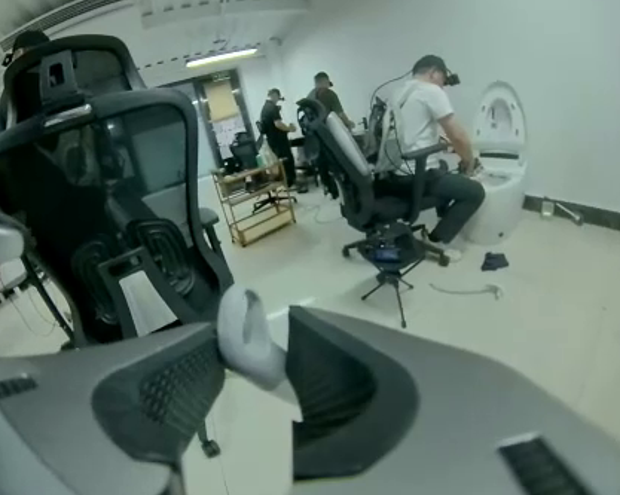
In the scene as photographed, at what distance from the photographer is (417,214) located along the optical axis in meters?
1.164

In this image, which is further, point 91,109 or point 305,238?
point 305,238

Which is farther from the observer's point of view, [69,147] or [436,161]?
[436,161]

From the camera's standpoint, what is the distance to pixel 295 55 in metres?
3.057

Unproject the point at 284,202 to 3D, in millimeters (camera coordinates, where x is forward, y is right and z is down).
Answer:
(2890, -321, -578)

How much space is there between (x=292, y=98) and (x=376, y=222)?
3.811 metres

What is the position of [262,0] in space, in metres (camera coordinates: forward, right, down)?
(1.836, -0.441, -3.250)

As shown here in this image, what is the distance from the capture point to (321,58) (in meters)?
2.650

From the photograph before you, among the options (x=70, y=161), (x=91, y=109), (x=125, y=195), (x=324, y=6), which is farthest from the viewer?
(x=324, y=6)

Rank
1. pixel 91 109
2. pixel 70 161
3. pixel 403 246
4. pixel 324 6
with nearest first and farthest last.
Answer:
pixel 91 109
pixel 70 161
pixel 403 246
pixel 324 6

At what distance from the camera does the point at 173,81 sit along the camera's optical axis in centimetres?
283.6

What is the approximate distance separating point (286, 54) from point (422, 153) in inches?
154.92

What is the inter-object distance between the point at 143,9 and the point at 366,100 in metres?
3.002

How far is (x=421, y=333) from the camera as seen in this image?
1024 mm

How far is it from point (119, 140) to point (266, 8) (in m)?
3.363

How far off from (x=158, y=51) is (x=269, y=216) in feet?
10.789

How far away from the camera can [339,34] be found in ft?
7.112

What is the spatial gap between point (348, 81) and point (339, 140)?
2247mm

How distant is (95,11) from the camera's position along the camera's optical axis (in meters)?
0.648

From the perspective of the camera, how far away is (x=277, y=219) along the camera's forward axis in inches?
95.22

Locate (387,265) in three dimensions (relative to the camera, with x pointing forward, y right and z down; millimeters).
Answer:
(999, 334, 82)

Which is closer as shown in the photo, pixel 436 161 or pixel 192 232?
pixel 192 232

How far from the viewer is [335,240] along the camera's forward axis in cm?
194.5
